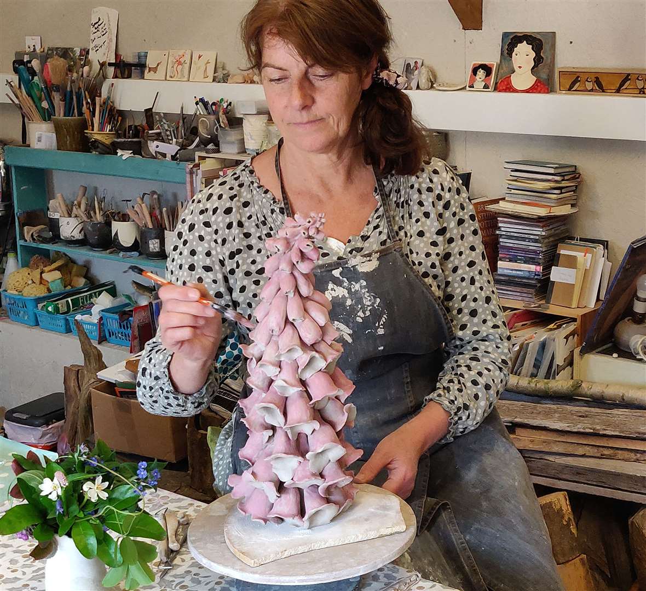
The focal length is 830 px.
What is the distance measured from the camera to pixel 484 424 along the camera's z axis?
163cm

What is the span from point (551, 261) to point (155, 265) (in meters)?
1.58

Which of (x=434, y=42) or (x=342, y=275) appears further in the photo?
(x=434, y=42)

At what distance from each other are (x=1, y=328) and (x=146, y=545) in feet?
10.2

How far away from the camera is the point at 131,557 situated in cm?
102

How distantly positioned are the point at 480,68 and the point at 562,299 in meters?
0.78

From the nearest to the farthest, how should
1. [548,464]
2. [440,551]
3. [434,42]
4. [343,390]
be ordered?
[343,390]
[440,551]
[548,464]
[434,42]

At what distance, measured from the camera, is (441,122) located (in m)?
2.68

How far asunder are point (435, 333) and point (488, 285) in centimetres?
16

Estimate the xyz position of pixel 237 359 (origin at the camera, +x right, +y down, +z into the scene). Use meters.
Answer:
(-0.16, 0.12, 1.60)

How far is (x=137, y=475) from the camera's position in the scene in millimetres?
1079

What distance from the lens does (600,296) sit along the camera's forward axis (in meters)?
2.60

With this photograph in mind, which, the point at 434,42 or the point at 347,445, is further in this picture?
the point at 434,42

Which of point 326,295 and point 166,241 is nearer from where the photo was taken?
point 326,295

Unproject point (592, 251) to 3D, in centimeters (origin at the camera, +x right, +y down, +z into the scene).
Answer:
(83, -14, 254)

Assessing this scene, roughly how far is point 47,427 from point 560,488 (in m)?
1.86

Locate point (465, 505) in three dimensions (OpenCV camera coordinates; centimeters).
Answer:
(26, 39, 152)

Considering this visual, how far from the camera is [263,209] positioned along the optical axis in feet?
5.21

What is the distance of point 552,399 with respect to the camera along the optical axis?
248cm

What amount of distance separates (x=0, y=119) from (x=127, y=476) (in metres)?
3.63

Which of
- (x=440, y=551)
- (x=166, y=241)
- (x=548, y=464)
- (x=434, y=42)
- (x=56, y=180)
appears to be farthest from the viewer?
(x=56, y=180)

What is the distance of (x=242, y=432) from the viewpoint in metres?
1.54

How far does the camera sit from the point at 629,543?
241 cm
